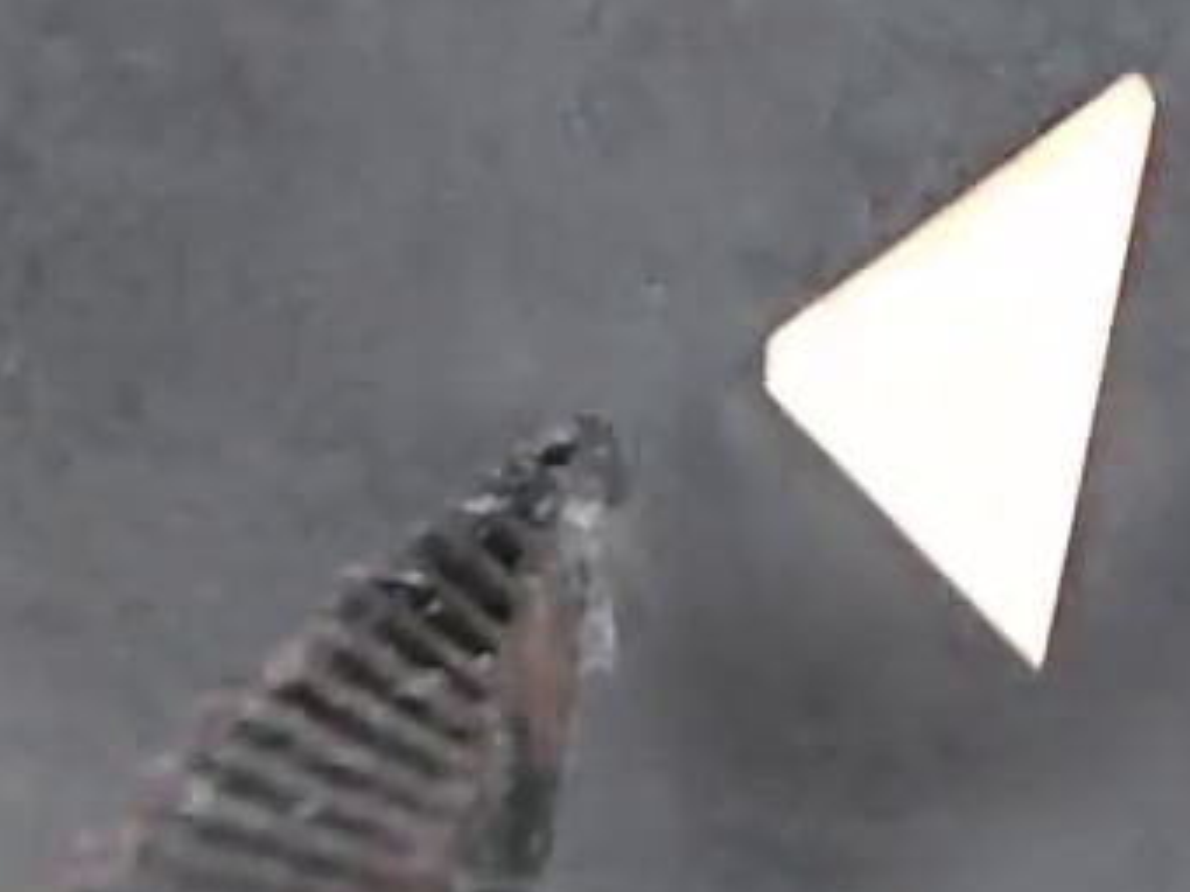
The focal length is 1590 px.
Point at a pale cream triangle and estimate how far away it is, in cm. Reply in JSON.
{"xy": [981, 348], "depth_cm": 13.7}
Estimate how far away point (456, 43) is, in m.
0.124
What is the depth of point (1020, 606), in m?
0.152
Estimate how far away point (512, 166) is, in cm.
12.9
